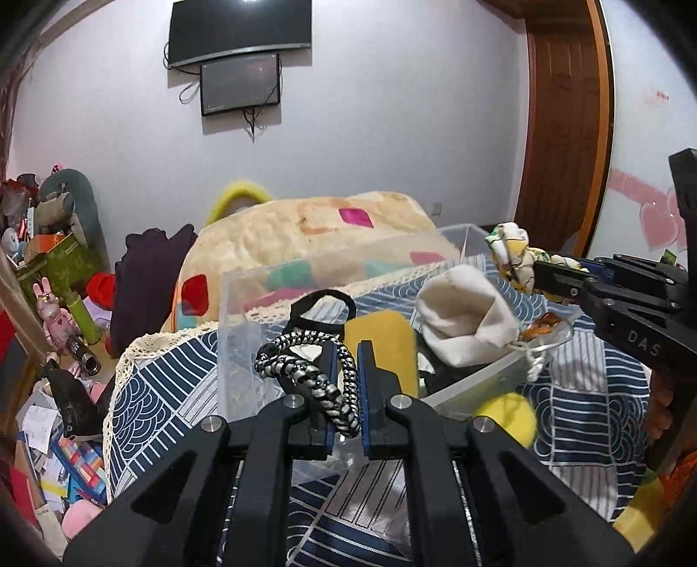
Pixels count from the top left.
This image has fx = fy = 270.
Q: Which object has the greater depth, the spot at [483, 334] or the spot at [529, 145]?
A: spot at [529, 145]
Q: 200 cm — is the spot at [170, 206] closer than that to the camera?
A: yes
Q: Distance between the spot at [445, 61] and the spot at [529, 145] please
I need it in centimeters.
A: 99.3
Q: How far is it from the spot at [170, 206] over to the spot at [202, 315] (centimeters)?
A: 107.2
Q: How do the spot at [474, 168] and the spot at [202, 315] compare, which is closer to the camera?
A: spot at [202, 315]
